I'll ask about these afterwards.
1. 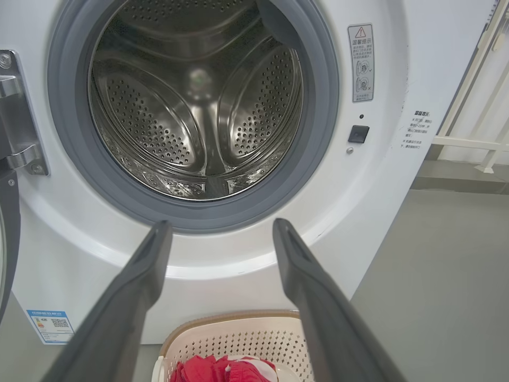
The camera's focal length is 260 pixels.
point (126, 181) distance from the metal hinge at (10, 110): 16cm
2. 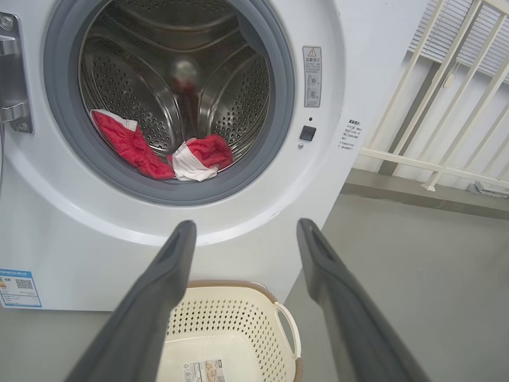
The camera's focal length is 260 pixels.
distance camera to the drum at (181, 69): 60cm
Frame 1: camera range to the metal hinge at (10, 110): 23cm
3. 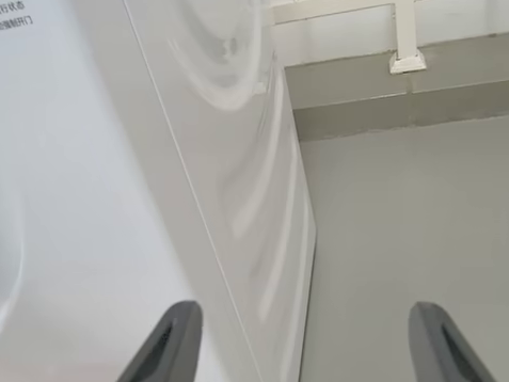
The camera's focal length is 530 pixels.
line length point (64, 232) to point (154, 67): 11cm
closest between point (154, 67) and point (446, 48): point (154, 67)
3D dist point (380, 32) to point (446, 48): 15cm
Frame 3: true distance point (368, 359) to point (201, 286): 33cm
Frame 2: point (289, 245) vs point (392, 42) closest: point (392, 42)
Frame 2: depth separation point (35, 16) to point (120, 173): 13cm
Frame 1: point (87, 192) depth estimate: 32cm
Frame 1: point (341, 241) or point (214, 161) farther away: point (214, 161)
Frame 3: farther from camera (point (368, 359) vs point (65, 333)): point (368, 359)
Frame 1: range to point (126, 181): 36cm
